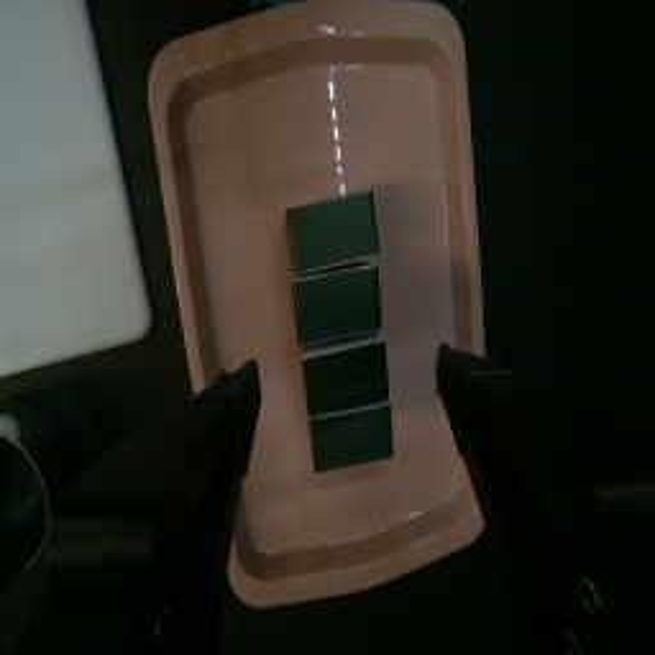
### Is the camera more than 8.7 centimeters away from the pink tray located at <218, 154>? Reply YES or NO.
YES

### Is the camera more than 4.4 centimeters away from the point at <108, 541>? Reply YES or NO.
YES

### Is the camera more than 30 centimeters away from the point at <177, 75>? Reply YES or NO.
NO

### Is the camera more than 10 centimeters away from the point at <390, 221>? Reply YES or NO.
YES

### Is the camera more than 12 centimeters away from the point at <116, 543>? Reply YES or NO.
NO

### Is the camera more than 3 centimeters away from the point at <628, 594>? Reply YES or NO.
YES

